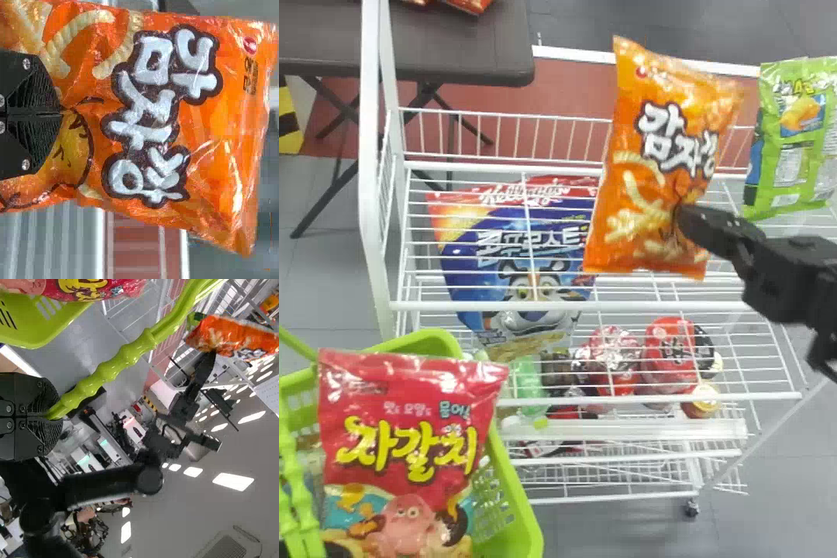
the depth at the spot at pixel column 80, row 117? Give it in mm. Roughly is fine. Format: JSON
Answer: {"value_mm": 184}
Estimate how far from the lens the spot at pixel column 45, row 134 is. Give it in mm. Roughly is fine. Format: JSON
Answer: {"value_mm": 168}
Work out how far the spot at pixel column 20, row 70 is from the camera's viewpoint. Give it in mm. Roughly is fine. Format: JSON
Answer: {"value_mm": 148}
